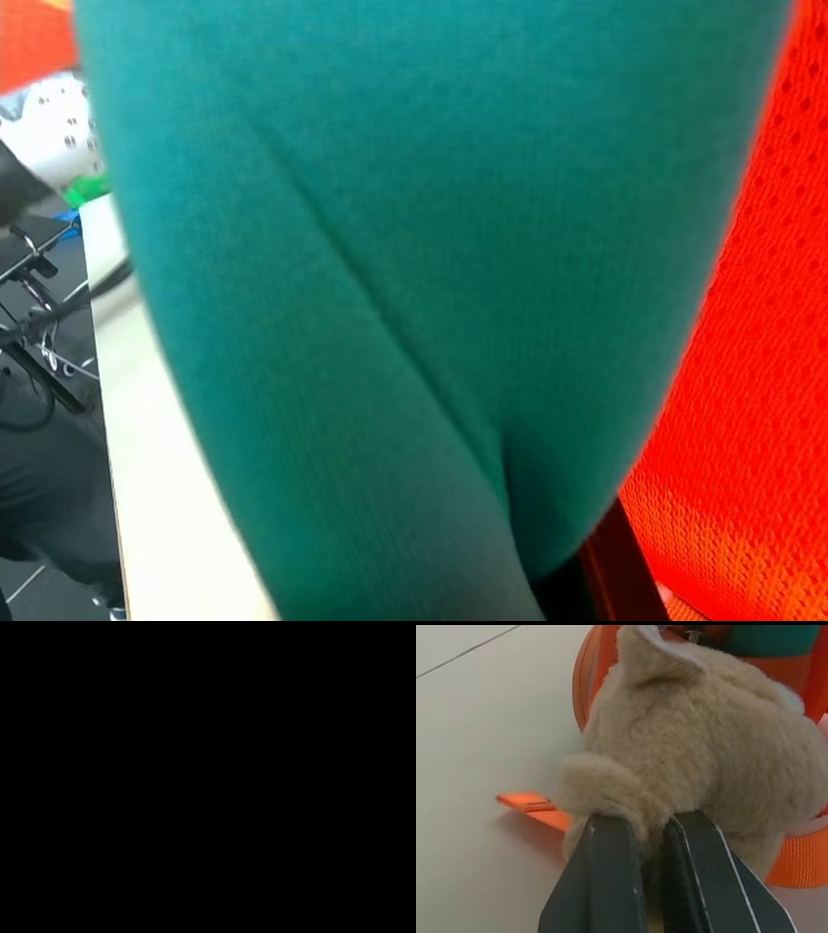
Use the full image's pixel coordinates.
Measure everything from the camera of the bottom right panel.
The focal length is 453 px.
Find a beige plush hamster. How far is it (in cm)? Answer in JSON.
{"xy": [709, 753], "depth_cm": 9.3}
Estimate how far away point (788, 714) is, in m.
0.100
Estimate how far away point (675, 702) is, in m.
0.096
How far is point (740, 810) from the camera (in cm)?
9.8
